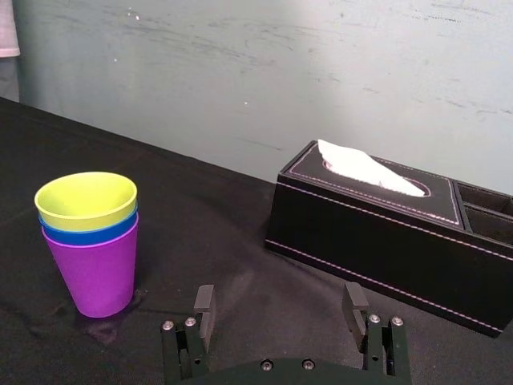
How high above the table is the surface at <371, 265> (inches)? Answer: Relative to the table, the height of the surface at <371, 265> is 1.1 in.
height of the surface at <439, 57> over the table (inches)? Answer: Measured up from the table, the surface at <439, 57> is at 8.0 in.
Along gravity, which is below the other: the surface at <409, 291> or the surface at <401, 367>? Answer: Of the surface at <409, 291> and the surface at <401, 367>, the surface at <409, 291> is lower.
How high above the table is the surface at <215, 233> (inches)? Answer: Relative to the table, the height of the surface at <215, 233> is 0.0 in.
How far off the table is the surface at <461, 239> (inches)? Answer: The surface at <461, 239> is 3.4 in above the table.
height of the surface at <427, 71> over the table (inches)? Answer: The surface at <427, 71> is 7.0 in above the table.
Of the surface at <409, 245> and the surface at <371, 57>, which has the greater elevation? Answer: Of the surface at <409, 245> and the surface at <371, 57>, the surface at <371, 57> is higher.
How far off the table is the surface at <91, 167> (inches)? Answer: The surface at <91, 167> is 0.0 in above the table.
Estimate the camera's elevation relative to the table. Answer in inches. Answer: The camera is 9.0 in above the table.
